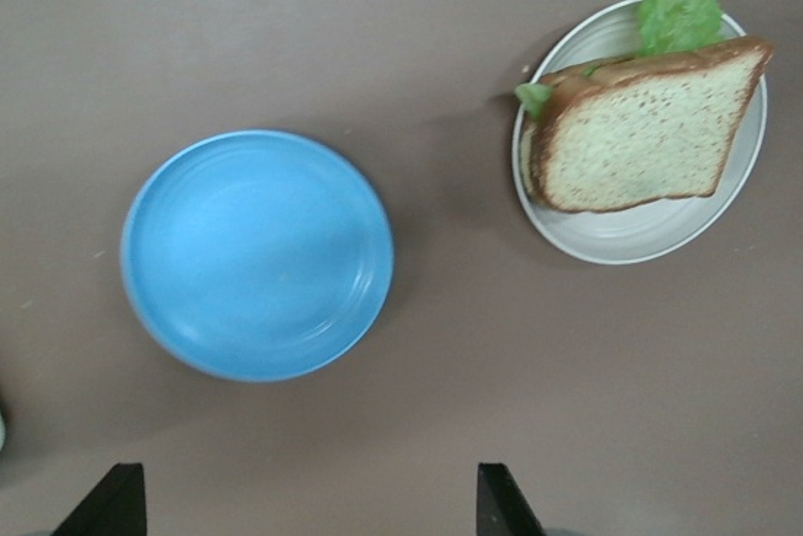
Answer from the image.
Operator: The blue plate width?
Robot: I'd say 20.0 cm.
